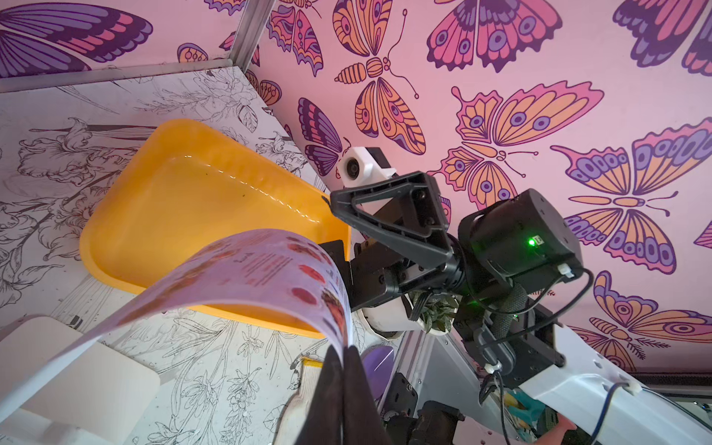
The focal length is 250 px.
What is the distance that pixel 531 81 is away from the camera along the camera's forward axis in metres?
0.381

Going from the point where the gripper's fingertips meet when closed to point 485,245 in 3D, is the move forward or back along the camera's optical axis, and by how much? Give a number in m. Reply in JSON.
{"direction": "forward", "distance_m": 0.127}

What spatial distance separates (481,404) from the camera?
0.681 metres

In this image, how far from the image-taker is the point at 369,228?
0.155m

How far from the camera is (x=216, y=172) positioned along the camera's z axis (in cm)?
44.8

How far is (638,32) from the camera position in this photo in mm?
311

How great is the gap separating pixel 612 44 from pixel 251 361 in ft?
2.119

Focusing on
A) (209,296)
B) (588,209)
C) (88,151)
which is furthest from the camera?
(588,209)

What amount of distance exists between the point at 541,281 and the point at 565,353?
7.4 cm

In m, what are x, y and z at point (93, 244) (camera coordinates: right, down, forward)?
(-0.273, 0.027, 0.272)

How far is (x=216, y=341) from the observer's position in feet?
1.185

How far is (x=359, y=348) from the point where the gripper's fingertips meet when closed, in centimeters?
45.4

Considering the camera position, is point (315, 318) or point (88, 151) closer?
point (315, 318)

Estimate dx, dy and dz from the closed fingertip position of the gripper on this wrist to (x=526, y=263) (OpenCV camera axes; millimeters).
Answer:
(150, -16, 110)

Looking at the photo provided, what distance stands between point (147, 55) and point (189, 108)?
11.0 centimetres

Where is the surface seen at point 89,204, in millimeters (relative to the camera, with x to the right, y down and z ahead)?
(-336, -16, 330)

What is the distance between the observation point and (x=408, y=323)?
0.467m

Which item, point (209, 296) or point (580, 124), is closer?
point (209, 296)

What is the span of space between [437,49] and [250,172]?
38.1 centimetres

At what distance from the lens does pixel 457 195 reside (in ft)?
1.695

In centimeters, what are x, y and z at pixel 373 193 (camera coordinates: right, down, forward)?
(2.0, -1.6, 17.2)

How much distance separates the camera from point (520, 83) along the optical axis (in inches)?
15.32

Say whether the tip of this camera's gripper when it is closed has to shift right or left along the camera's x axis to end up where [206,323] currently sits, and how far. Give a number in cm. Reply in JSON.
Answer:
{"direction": "left", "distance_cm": 19.8}

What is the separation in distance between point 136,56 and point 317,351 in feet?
1.923

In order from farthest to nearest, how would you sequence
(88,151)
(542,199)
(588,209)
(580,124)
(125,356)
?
(588,209)
(580,124)
(88,151)
(125,356)
(542,199)

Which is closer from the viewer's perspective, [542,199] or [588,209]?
[542,199]

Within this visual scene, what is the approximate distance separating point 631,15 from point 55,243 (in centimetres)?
74.6
